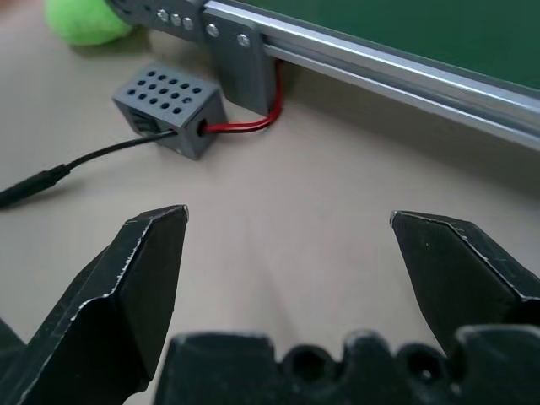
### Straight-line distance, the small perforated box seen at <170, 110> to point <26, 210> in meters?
0.114 meters.

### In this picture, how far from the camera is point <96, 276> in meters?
0.060 meters.

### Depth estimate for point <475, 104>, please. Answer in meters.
0.150 meters.

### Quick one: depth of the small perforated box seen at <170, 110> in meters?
0.204 meters.

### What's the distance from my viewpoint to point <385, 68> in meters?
0.159 meters.

